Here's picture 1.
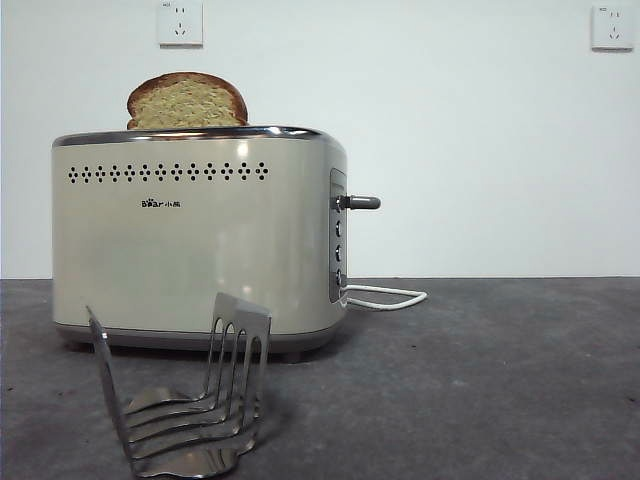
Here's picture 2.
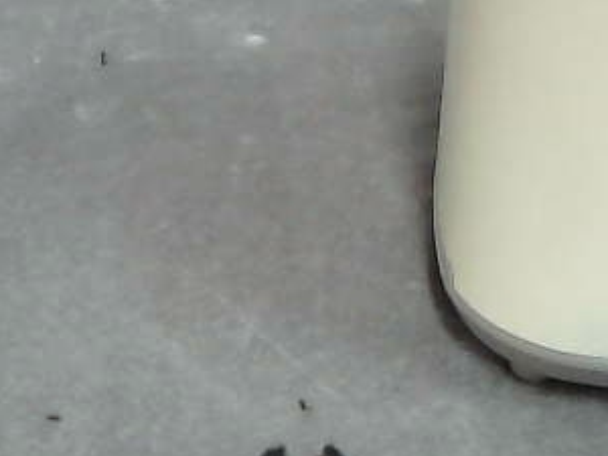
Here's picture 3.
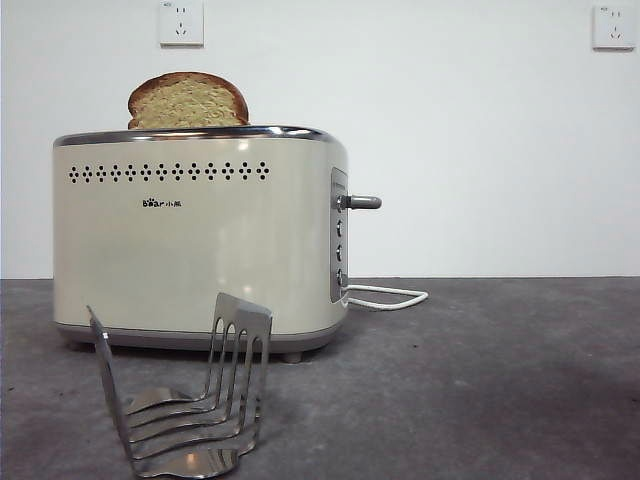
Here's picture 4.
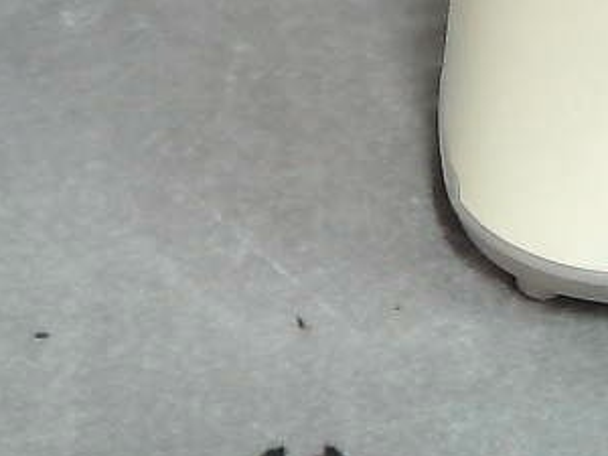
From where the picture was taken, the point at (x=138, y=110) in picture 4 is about 342 millimeters away.
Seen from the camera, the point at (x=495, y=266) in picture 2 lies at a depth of 249 millimeters.
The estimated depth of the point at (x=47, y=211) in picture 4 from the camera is 298 millimeters.
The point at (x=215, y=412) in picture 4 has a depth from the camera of 233 millimeters.
